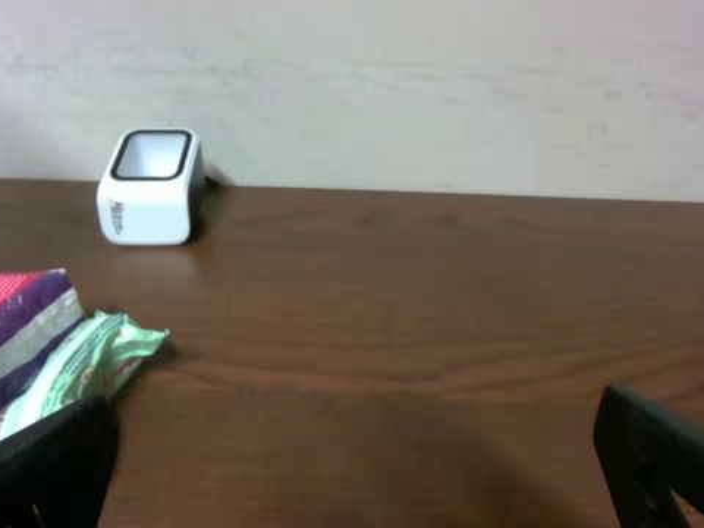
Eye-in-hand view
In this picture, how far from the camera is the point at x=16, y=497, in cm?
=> The camera is 6.5 cm from the point at x=16, y=497.
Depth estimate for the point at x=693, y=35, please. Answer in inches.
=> I'd estimate 20.2 in.
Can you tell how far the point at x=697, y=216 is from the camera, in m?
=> Depth: 0.577 m.
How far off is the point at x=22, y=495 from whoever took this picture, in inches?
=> Roughly 2.6 in from the viewpoint.
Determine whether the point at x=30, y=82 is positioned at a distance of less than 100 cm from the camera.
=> Yes
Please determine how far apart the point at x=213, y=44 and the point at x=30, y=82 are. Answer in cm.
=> I get 23.3 cm.
